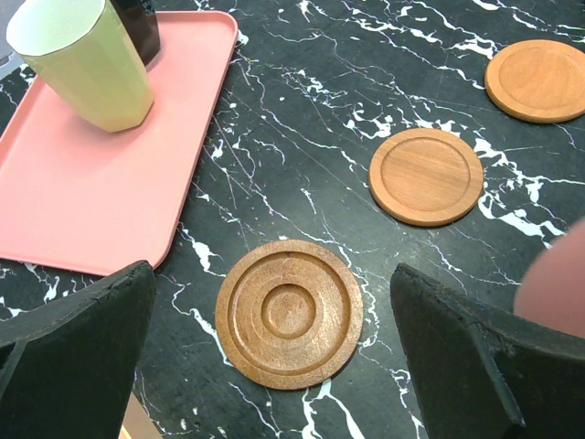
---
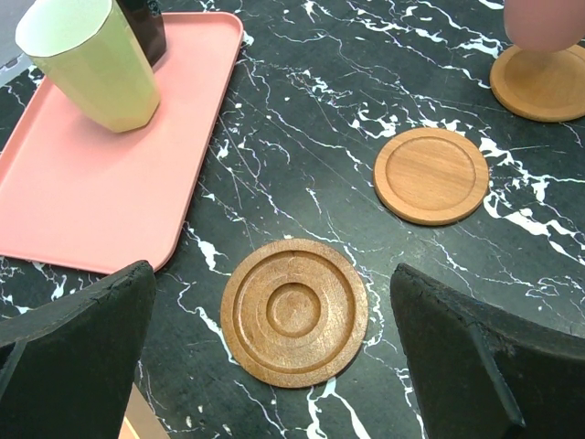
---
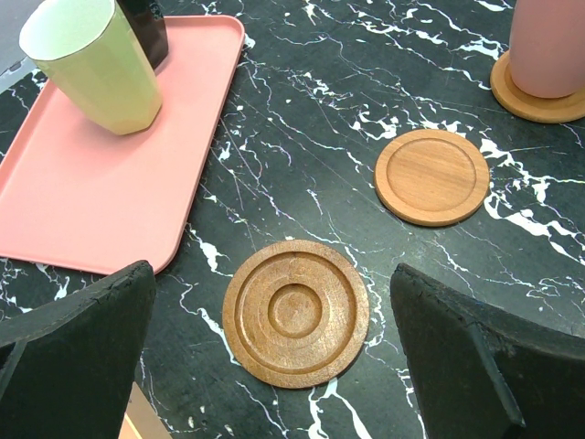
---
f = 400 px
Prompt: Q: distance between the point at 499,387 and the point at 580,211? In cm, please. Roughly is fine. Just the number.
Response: 29

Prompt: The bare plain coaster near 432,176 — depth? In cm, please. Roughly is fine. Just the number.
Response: 33

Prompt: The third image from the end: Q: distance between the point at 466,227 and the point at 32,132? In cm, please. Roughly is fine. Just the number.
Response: 43

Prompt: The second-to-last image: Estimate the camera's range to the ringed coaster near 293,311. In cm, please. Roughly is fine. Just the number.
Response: 29

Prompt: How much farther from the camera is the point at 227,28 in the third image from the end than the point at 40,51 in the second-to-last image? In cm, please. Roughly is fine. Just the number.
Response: 14

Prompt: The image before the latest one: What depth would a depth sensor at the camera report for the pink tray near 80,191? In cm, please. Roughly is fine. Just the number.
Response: 37

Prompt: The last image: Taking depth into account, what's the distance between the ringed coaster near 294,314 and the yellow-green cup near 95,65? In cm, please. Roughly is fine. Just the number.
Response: 25

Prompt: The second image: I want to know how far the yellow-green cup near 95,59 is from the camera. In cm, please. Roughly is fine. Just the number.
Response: 30

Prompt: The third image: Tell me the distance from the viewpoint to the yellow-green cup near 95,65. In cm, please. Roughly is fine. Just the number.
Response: 31

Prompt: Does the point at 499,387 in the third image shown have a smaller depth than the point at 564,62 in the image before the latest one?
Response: yes

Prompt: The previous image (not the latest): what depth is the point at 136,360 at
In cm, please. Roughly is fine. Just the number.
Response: 13

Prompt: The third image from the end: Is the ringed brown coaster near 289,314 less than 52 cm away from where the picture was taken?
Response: yes

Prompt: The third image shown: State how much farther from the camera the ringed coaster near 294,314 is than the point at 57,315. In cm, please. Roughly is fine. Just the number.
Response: 21

